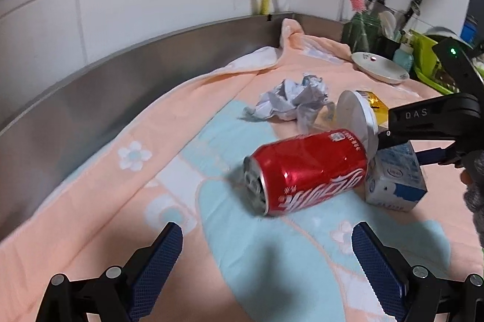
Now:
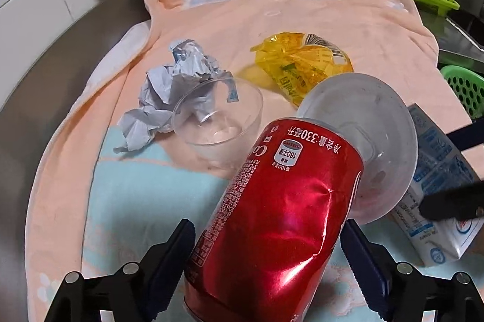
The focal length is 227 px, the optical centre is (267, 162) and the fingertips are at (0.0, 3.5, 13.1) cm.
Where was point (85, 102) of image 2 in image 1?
[226, 73]
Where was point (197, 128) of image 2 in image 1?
[297, 127]
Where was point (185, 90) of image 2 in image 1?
[307, 100]
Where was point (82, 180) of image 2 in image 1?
[205, 113]
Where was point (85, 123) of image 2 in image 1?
[219, 85]
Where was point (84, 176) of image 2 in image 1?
[207, 112]
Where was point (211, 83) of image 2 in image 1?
[322, 104]
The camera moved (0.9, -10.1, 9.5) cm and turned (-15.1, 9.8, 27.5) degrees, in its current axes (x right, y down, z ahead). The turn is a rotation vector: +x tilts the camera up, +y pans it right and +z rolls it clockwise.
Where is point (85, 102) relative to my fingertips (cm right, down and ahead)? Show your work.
In image 1: (226, 73)
Lens distortion: too large to triangulate
Estimated depth ≈ 19.8 cm
Right of the camera ≈ -21.9 cm
Down from the camera ≈ -7.3 cm
From the fingertips = (right, down, depth) − fingertips = (-21.9, -7.3, 19.8) − (0.0, 3.5, 13.1) = (-21.9, -10.8, 6.7) cm
Would closing now pinch that exact spot? no
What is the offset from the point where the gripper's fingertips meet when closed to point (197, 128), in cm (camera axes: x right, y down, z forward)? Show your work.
In image 1: (297, 127)
Lens distortion: small
Corrected for the turn = (297, 127) rotated by (15.1, -9.8, -27.5) degrees = (224, 62)
Shift in y = 62 − 128 = -66 px
Pixels from centre = 62 − 162 = -100 px
Depth = (focal length × move down − pixels from centre × move ahead) / shift = (227 × (-10.1) − (-100) × 9.5) / (-66) = (-2292.7 − (-950)) / (-66) = -1342.7 / (-66) = 20.3 cm
Right of the camera ≈ -6.6 cm
Down from the camera ≈ -3.2 cm
From the fingertips = (right, down, depth) − fingertips = (-6.6, -3.2, 20.3) − (0.0, 3.5, 13.1) = (-6.6, -6.7, 7.2) cm
Would closing now pinch that exact spot? no
